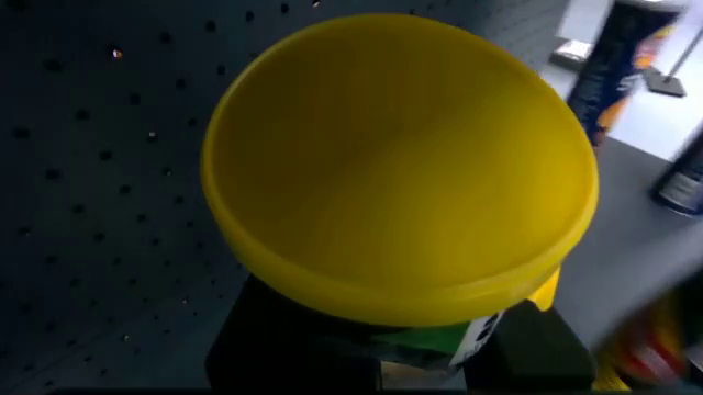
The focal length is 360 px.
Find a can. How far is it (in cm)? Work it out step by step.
Pixel: (640, 20)
Edge pixels: (594, 45), (640, 73)
Apparent size = sqrt((640 - 594)^2 + (73 - 45)^2) = 54 px
Physical size ≈ 5.6 cm
Distance from the camera = focal length * physical size / apparent size = 360 * 5.6 / 54 = 37.3 cm
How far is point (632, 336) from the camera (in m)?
0.319
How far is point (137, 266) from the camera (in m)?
0.277
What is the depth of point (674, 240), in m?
0.402
